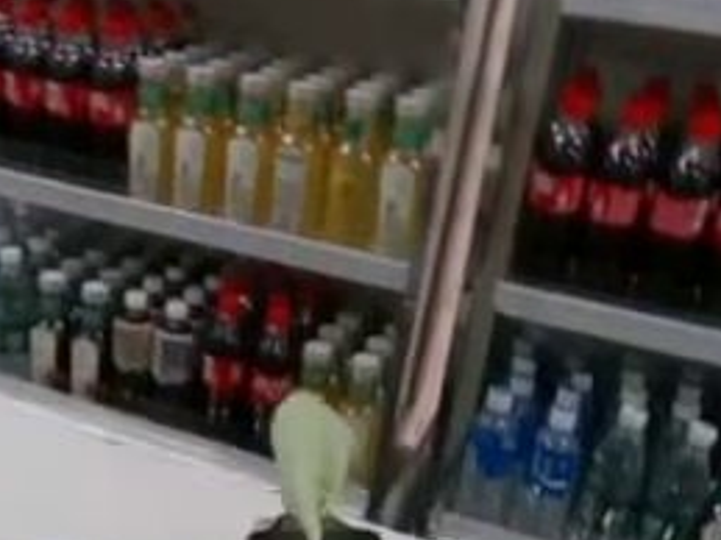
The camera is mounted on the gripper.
Prompt: Along the viewing direction, how far away is point x=313, y=79, in m? Round it. Digits only.
Response: 1.2

Prompt: Which has the larger distance to the camera, point x=196, y=452 or point x=463, y=6?
Response: point x=196, y=452

Prompt: please estimate depth for point x=48, y=374
Use m. Round it. Digits only.
Response: 1.4

